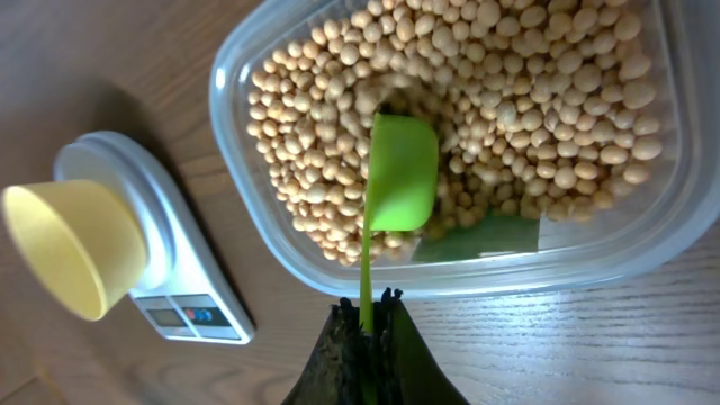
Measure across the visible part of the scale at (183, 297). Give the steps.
Actual span ≈ 21.9 cm
Edges: (86, 135), (217, 342)
Span in pixels = √((217 - 86)² + (342 - 135)²) = 245 px
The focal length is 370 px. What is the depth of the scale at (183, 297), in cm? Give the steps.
Depth = focal length × actual span / span in pixels = 370 × 21.9 / 245 = 33.1 cm
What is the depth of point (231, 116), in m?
0.153
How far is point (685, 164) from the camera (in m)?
0.089
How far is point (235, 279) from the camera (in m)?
0.324
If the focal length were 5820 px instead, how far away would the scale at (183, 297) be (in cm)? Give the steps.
Depth = focal length × actual span / span in pixels = 5820 × 21.9 / 245 = 520.2 cm
